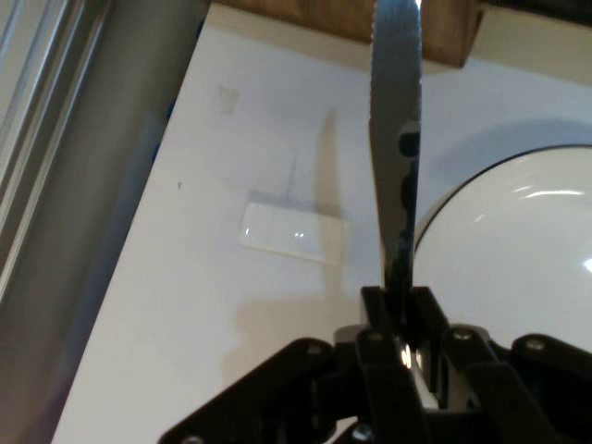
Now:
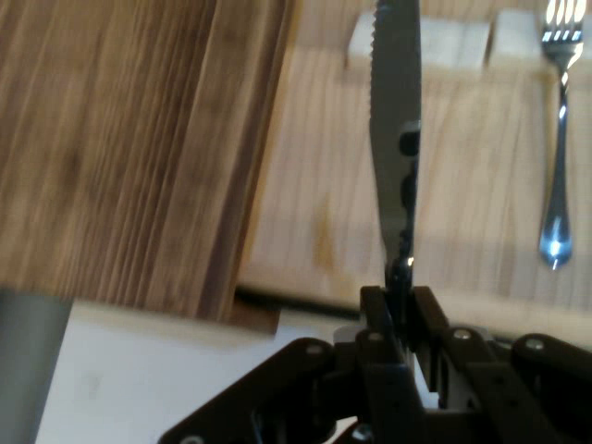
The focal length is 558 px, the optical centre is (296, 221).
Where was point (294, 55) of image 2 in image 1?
out of view
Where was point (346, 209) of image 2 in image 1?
out of view
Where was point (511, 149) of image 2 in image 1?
out of view
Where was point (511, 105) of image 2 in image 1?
out of view
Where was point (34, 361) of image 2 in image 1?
[160, 75]
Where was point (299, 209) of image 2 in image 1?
out of view
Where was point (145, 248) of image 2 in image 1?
out of view
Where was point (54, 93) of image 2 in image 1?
out of view
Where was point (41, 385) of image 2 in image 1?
[167, 100]
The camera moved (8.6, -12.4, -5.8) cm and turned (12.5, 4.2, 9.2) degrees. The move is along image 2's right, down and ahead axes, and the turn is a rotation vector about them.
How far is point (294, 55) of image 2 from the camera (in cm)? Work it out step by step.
Match in image 1: out of view, so can't triangulate
Depth by eye ≈ 48.3 cm
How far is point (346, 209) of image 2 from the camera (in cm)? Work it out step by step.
Match in image 1: out of view, so can't triangulate
Depth by eye ≈ 44.4 cm
